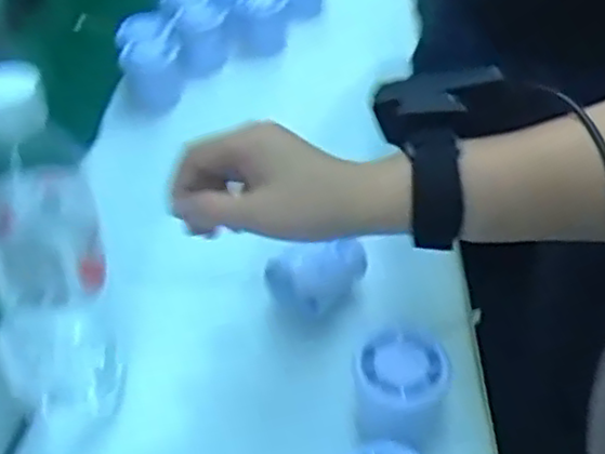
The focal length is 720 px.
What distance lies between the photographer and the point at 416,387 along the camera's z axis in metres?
0.412

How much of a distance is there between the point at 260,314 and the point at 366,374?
12.7 cm

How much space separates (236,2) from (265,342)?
0.448m

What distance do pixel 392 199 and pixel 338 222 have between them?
0.100ft

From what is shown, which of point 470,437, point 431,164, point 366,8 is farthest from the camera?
point 366,8

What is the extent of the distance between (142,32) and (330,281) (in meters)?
0.380

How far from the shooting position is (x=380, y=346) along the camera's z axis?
17.04 inches

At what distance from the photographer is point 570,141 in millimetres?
346

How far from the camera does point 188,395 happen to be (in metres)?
0.500

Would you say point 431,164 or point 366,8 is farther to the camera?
point 366,8

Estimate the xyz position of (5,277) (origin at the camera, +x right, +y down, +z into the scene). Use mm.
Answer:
(-161, 27, 391)

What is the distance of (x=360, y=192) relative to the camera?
0.365 meters

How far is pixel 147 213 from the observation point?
0.601 meters

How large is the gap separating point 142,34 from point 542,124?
20.14 inches

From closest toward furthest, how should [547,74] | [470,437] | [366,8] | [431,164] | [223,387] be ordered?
[431,164]
[470,437]
[223,387]
[547,74]
[366,8]

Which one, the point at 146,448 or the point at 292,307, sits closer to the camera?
the point at 146,448

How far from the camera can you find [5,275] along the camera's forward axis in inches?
15.36

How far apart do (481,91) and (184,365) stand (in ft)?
0.928

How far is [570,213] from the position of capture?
0.356 meters

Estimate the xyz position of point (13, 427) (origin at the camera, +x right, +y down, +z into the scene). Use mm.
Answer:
(-179, 124, 448)

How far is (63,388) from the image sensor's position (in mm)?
462

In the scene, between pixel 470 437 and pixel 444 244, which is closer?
pixel 444 244

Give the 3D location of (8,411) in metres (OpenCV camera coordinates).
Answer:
(-0.183, 0.115, 0.449)
